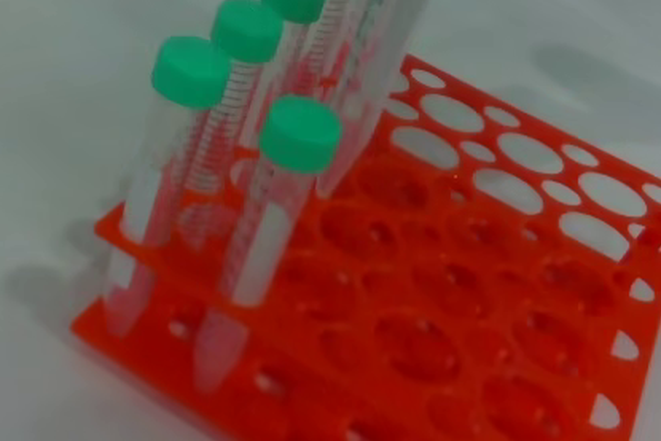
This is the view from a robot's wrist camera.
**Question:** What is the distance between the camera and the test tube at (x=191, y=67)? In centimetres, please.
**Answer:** The test tube at (x=191, y=67) sits about 26.1 cm away.

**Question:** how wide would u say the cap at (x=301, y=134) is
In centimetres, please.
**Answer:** About 2.0 cm.

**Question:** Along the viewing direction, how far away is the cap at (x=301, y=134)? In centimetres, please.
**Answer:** It's about 25.2 cm away.

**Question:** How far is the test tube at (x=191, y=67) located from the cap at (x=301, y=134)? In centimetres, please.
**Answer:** Close to 3.5 cm.

